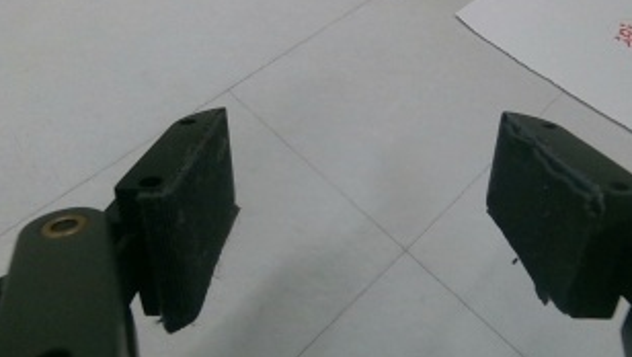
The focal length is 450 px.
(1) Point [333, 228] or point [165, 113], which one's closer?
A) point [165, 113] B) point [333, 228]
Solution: B
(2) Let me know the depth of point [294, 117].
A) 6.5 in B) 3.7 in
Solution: A
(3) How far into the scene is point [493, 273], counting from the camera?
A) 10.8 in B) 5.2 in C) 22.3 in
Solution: B
